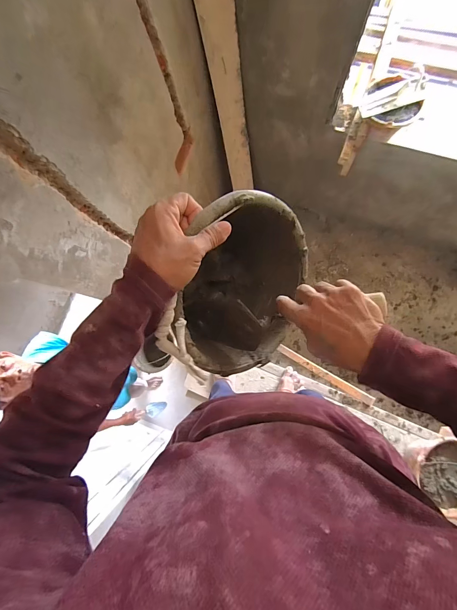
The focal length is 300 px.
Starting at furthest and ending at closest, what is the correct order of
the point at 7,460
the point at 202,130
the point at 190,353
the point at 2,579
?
1. the point at 202,130
2. the point at 190,353
3. the point at 7,460
4. the point at 2,579

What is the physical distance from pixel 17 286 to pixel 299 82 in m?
1.936

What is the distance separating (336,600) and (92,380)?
9.38 inches

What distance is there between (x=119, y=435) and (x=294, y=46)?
202.7 centimetres

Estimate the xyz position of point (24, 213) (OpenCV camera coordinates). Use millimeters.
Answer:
(-489, -219, 715)

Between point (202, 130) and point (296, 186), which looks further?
point (296, 186)

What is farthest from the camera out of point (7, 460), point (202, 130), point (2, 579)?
point (202, 130)

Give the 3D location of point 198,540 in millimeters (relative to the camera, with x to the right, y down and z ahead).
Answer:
(-19, 145, 183)

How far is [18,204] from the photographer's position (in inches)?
27.26

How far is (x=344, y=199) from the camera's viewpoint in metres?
2.055

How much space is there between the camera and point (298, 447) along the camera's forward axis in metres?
0.276

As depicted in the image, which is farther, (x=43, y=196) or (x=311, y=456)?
(x=43, y=196)

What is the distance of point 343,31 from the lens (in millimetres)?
1047

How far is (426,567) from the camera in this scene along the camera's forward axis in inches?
6.65

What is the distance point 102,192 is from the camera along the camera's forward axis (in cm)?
97.2

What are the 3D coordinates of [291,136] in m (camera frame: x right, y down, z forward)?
(0.350, -0.936, 1.657)

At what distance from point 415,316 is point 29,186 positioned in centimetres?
245.6

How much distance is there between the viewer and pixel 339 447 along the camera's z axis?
0.269 m

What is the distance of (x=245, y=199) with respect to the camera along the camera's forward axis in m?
0.346

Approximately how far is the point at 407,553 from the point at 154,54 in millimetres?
1322

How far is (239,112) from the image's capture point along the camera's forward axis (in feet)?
5.085

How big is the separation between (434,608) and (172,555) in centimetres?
13.9

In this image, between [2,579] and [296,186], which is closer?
[2,579]
